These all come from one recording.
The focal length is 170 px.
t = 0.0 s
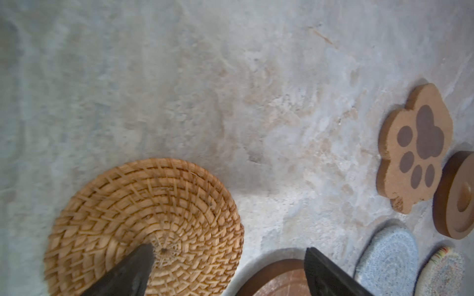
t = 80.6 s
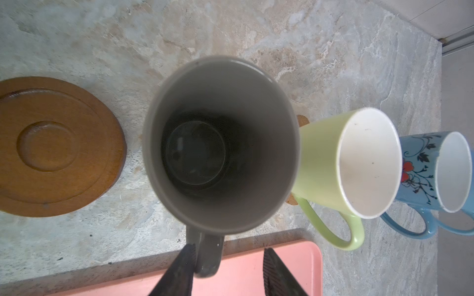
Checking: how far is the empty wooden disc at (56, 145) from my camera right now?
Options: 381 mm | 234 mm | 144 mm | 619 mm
144 mm

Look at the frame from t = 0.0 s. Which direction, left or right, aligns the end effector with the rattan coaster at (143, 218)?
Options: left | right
left

